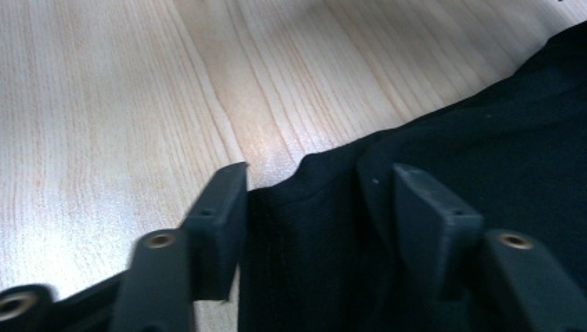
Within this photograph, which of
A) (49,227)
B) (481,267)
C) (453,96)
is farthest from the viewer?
(453,96)

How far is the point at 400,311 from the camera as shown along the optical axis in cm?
8.4

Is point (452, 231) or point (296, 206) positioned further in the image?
point (296, 206)

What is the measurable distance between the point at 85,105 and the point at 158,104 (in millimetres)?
30

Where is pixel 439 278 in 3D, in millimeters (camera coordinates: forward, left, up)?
(67, -33, -25)

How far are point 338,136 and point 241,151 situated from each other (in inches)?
1.57

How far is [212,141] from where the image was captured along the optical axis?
0.121m

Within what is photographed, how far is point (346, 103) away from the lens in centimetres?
12.9

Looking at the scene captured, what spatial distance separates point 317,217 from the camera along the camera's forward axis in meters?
0.091

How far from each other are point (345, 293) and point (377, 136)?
0.058m

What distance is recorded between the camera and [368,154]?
0.099m

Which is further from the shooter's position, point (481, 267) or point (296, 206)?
point (296, 206)

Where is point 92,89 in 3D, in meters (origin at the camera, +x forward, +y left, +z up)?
(0.128, 0.086, 0.033)

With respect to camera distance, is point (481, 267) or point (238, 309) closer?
point (481, 267)

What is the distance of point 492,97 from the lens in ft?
0.377

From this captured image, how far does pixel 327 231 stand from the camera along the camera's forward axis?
3.54 inches

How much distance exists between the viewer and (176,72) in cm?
13.2

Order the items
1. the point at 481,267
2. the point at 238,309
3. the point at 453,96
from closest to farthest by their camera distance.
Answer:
the point at 481,267 → the point at 238,309 → the point at 453,96

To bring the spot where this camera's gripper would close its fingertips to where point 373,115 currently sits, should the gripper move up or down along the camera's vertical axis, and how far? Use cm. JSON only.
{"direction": "up", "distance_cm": 2.8}

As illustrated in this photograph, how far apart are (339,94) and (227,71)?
0.166 feet

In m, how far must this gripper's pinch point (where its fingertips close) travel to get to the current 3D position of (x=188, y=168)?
0.050

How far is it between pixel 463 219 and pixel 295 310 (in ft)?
0.164

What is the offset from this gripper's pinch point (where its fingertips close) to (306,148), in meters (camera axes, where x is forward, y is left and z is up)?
(0.009, 0.003, 0.013)

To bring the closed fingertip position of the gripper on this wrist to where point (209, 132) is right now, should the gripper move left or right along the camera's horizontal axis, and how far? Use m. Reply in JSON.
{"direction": "left", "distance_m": 0.043}

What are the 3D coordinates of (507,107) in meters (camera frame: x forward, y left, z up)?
(0.109, -0.078, 0.021)

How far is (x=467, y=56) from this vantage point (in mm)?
139
